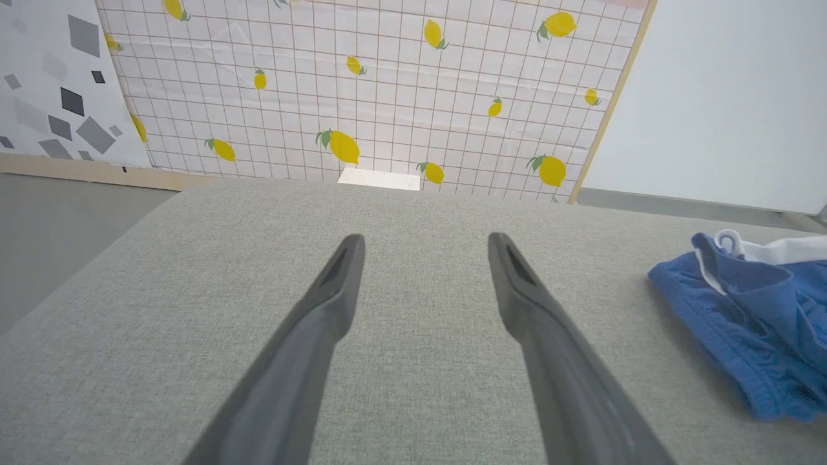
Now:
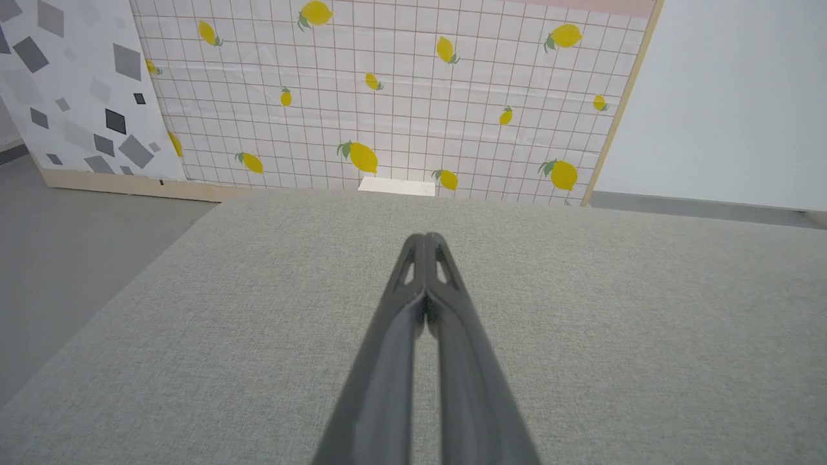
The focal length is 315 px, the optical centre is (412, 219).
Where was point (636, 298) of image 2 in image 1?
[643, 311]
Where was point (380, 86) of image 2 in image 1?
[363, 71]
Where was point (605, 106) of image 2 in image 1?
[596, 100]
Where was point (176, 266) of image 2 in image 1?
[111, 269]
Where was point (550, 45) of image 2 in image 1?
[543, 34]
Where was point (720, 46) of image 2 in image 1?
[711, 44]
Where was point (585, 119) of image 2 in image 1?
[576, 114]
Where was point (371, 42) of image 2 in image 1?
[353, 22]
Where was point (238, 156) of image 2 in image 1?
[207, 142]
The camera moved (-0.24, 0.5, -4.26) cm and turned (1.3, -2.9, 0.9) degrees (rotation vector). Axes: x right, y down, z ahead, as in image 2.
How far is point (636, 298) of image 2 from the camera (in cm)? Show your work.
Same point in image 1: (643, 311)
Lens distortion: small
Without the rotation = (643, 311) rotated by (-1.3, 2.9, -0.9) degrees = (672, 319)
Disparity in x = 672 - 636 = 36 px
Pixels from centre = 672 - 412 = 260 px
Depth = (focal length × move right - pixels from centre × move ahead) / disparity = (315 × (-0.24) - 260 × (-4.26)) / 36 = (-75.6 - (-1107.6)) / 36 = 1032 / 36 = 28.7 cm
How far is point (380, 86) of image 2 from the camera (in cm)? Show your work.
Same point in image 1: (363, 71)
Lens distortion: small
Without the rotation = (363, 71) rotated by (-1.3, 2.9, -0.9) degrees = (377, 81)
Disparity in y = 81 - 86 = -5 px, too small to triangulate
Estimated depth ≈ 80.4 cm
